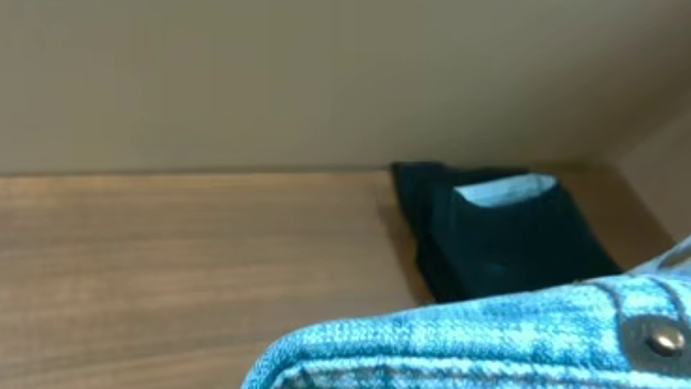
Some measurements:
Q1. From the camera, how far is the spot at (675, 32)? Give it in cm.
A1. Looks like 82.6 centimetres.

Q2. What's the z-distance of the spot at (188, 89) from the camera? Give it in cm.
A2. The spot at (188, 89) sits about 61.4 centimetres away.

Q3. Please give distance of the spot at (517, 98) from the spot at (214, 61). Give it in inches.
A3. Roughly 16.6 inches.

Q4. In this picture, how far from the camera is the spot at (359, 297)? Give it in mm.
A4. It's 708 millimetres away.

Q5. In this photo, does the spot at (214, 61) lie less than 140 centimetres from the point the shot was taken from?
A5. yes

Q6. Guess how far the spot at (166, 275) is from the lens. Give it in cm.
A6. Its depth is about 62.7 centimetres.

